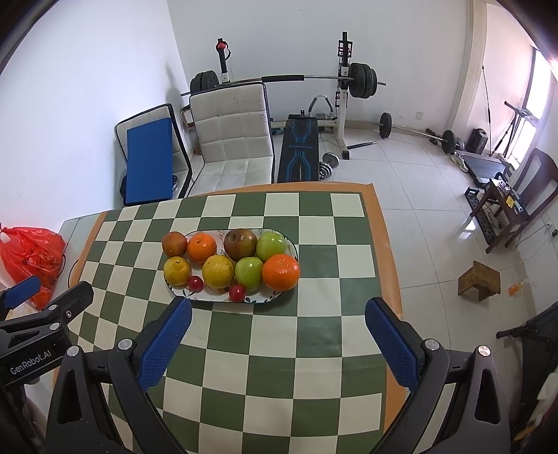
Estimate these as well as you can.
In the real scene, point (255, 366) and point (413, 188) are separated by 1.75 metres, point to point.
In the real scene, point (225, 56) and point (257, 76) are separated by 0.40 metres, point to point.
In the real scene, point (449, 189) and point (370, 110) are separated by 1.13 metres, point to point.
